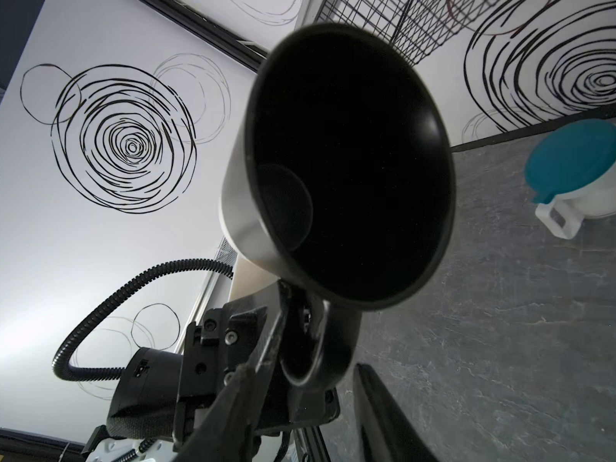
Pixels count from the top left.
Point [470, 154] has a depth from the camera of 0.552 metres.
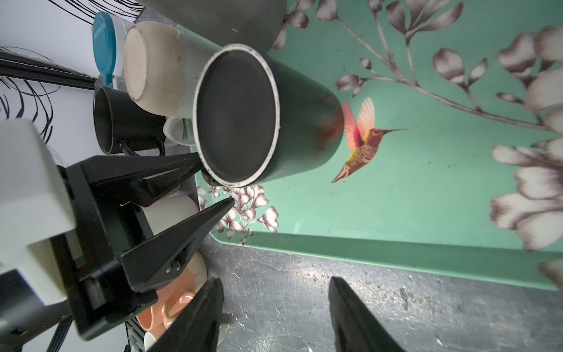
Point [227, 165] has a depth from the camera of 0.129 metres.
